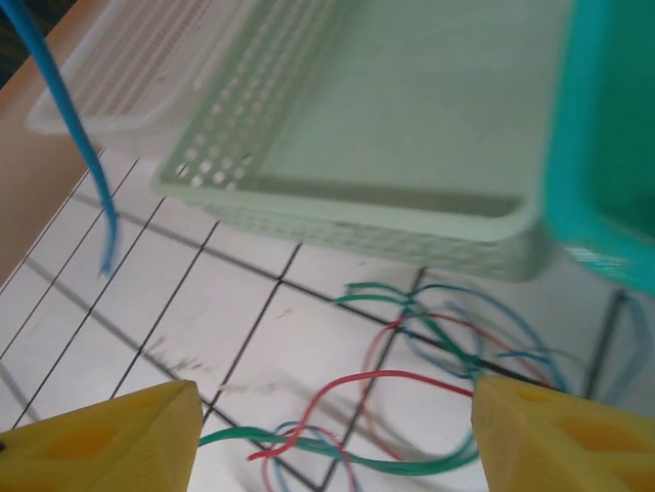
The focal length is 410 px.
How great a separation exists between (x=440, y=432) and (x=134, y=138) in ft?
1.085

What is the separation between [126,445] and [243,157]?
1.015 ft

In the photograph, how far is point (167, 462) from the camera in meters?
0.077

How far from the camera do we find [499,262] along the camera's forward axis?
0.649ft

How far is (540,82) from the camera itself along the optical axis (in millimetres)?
270

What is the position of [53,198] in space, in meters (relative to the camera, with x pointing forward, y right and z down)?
(0.558, -0.381, -0.072)

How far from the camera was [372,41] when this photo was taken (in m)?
0.378

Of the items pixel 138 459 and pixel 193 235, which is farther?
pixel 193 235

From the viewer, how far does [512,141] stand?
260 mm

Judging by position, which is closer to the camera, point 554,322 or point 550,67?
point 554,322

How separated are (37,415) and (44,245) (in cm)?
23.3

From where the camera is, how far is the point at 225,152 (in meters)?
0.332

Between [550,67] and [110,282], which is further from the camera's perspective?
[110,282]

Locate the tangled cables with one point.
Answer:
(420, 375)

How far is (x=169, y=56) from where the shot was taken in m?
0.530

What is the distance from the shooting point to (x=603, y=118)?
143 millimetres

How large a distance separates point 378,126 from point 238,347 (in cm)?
20.1

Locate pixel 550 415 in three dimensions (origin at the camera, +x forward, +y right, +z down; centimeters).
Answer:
(7.0, 3.9, 2.9)
